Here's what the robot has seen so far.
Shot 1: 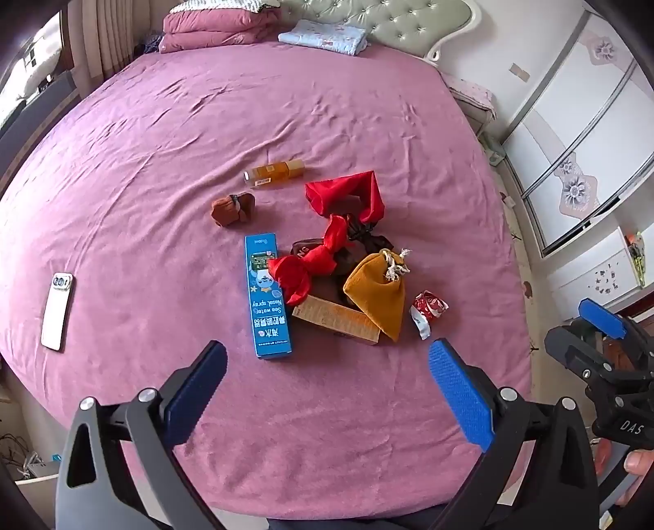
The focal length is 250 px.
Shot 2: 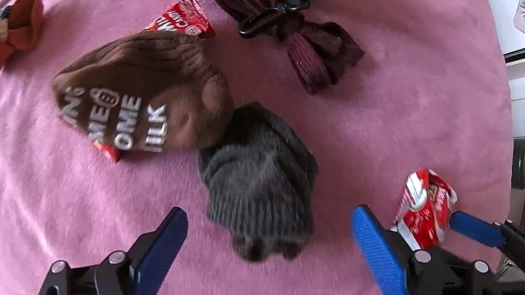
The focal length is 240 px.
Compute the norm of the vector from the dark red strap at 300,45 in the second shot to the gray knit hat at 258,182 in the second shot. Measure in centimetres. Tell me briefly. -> Somewhere around 8.4 centimeters.
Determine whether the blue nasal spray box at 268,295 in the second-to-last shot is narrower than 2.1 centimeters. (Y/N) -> N
